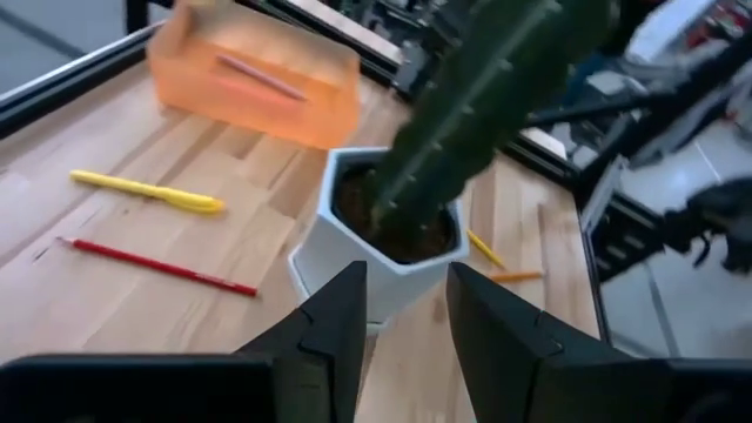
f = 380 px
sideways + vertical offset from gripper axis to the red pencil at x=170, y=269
Left: 19.9 centimeters and down: 10.9 centimeters.

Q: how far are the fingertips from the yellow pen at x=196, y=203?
34.9 centimeters.

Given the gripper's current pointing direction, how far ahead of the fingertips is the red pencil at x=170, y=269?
20.8 centimeters.

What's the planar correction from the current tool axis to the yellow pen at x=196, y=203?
Left: 20.0 centimeters and down: 6.8 centimeters.

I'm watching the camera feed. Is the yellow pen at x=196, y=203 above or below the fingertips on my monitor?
Above.

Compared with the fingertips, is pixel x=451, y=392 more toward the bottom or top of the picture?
Bottom.

